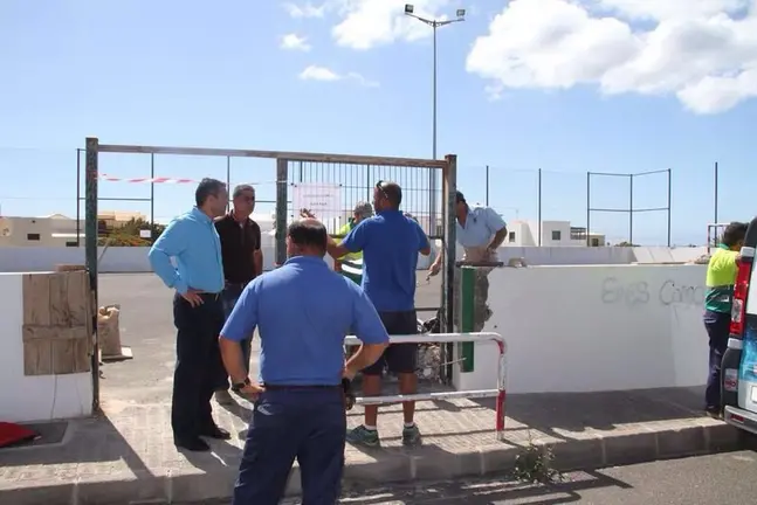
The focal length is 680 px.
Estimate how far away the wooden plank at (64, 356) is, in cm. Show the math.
Opposite edges: (63, 339), (64, 374)
Real span: about 27.3 cm
Span in pixels = sqrt((64 - 63)^2 + (374 - 339)^2) = 35 px
Depth = focal length * real span / span in pixels = 680 * 27.3 / 35 = 530.4 cm
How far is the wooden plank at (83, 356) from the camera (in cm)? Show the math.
Opposite edges: (83, 338), (80, 372)
Real span: about 27.1 cm
Span in pixels = sqrt((83 - 80)^2 + (372 - 338)^2) = 34 px
Depth = focal length * real span / span in pixels = 680 * 27.1 / 34 = 542.0 cm
